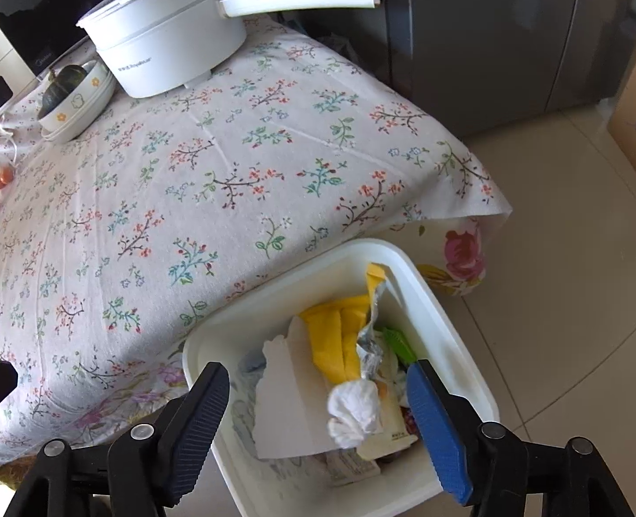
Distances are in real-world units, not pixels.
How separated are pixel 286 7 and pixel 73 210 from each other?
397mm

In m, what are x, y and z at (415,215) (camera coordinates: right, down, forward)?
(0.095, -0.042, 0.293)

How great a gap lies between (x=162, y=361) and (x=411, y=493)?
0.269 metres

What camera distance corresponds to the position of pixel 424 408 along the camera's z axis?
93 mm

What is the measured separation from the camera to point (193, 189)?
0.971ft

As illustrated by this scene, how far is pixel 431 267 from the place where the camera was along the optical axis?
0.355m

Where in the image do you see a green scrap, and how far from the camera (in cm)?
(399, 348), 37.1 cm

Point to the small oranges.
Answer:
(3, 176)

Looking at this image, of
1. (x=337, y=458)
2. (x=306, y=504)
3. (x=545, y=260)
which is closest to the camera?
(x=306, y=504)

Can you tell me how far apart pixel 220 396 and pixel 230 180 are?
23.5 cm

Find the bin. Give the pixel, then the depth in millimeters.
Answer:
(445, 328), 244 millimeters

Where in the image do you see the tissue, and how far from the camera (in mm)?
[355, 414], 283 mm

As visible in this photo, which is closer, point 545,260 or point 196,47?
point 196,47

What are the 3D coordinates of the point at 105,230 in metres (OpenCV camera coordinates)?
(-0.243, -0.035, 0.299)

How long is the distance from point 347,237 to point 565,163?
70.2cm

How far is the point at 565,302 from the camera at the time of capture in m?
0.451

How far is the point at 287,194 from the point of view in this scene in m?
0.270

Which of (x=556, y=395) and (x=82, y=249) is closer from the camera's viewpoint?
(x=82, y=249)

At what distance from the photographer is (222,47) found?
1.249 feet

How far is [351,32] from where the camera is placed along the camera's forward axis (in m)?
0.519

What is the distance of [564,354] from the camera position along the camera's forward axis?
413 mm
